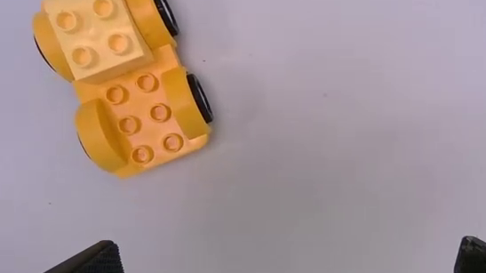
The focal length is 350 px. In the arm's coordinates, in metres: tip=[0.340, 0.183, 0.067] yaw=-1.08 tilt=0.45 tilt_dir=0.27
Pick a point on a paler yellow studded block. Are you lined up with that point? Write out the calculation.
Paler yellow studded block: pixel (105, 28)
Where the gripper would land: (269, 190)
Gap right in the image ≈ -0.071 m
Gap up in the image ≈ 0.078 m
Image right, in the arm's axes = (cos(yaw), sin(yaw)) = (cos(-1.08), sin(-1.08)) = (0.471, -0.882)
Image up, in the arm's axes = (-sin(yaw), cos(yaw)) = (0.882, 0.471)
Move = gap right · image right + gap up · image up = -0.071 · (0.471, -0.882) + 0.078 · (0.882, 0.471) = (0.035, 0.099) m
New position = tip + move = (0.340, 0.183) + (0.035, 0.099) = (0.375, 0.282) m
Length of the move = √(0.035² + 0.099²) = 0.105 m
Lined up (within 0.02 m)? 0.105 ≥ 0.02, so no
